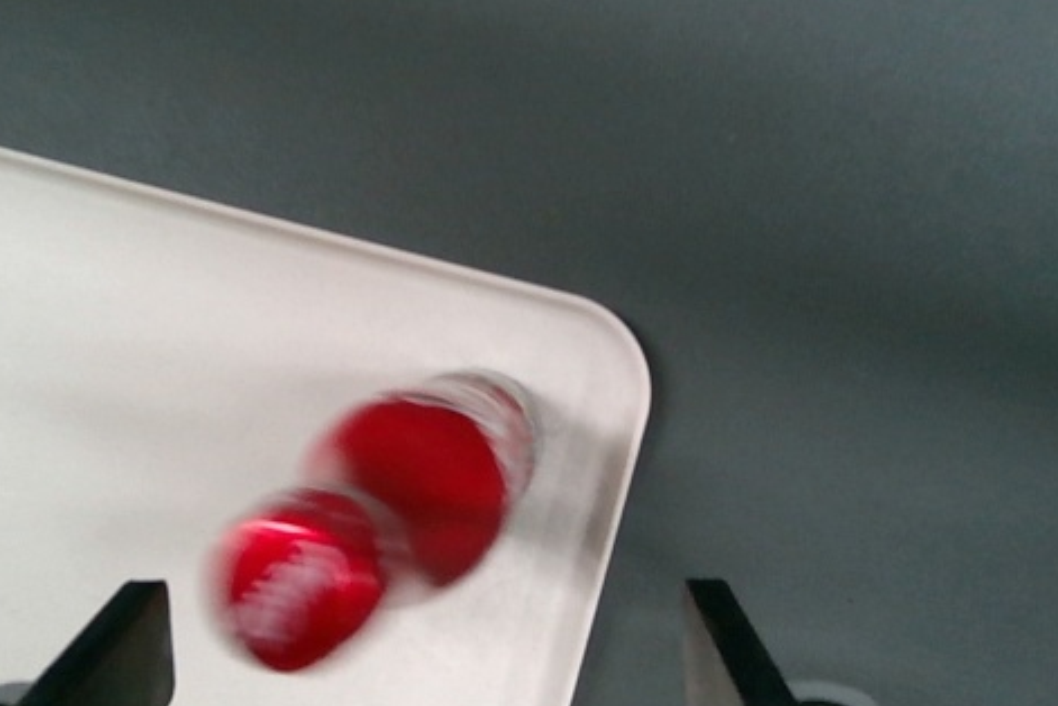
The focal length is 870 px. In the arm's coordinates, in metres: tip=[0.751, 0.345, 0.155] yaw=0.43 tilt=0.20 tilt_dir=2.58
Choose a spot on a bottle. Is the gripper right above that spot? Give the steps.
Bottle: pixel (412, 480)
Going straight down, the gripper lands at: (461, 522)
Error right in the image ~ -0.012 m
Error up in the image ~ 0.011 m
Image right, in the arm's axes = (cos(yaw), sin(yaw)) = (cos(0.43), sin(0.43)) = (0.909, 0.417)
Image up, in the arm's axes = (-sin(yaw), cos(yaw)) = (-0.417, 0.909)
Move = error right * image right + error up * image up = -0.012 * (0.909, 0.417) + 0.011 * (-0.417, 0.909) = (-0.015, 0.005) m
Target = tip + move = (0.751, 0.345) + (-0.015, 0.005) = (0.736, 0.350) m
Distance to move = sqrt((-0.015)**2 + 0.005**2) = 0.016 m
Lined up (within 0.02 m)? 0.016 < 0.02, so yes
